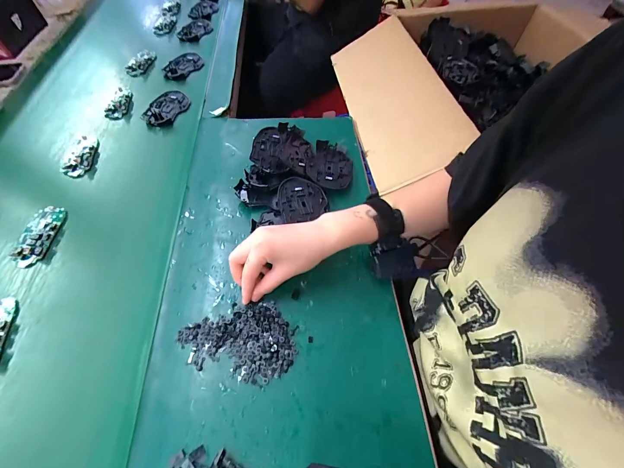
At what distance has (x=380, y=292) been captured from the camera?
385 mm

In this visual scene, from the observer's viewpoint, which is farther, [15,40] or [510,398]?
[15,40]

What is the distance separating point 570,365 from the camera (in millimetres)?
178

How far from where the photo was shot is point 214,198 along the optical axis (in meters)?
0.471

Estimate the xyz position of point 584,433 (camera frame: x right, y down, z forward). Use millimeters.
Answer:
(157, 115, 170)

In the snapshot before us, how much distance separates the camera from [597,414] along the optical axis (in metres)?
0.164

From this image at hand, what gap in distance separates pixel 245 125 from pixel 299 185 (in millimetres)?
194

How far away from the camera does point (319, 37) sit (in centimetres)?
100.3

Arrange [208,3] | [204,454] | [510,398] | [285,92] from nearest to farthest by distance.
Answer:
[510,398]
[204,454]
[208,3]
[285,92]

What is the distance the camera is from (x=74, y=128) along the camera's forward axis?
0.550 m

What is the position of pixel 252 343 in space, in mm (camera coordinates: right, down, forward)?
(-69, 127, 345)

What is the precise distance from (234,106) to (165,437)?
0.576 meters

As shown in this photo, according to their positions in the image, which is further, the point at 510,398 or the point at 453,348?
the point at 453,348

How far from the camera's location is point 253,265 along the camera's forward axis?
341mm

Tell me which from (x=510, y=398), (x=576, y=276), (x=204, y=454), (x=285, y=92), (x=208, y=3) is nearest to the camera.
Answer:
(x=576, y=276)

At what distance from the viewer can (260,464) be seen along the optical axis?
287 mm

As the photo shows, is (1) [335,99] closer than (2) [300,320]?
No

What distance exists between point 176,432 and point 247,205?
293 mm

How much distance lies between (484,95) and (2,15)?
3.625 ft

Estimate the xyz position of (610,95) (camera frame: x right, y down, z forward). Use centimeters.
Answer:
(17.8, -8.3, 17.6)

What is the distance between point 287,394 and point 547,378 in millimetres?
237

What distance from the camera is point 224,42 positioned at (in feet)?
2.535

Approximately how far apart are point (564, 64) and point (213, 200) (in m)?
0.430
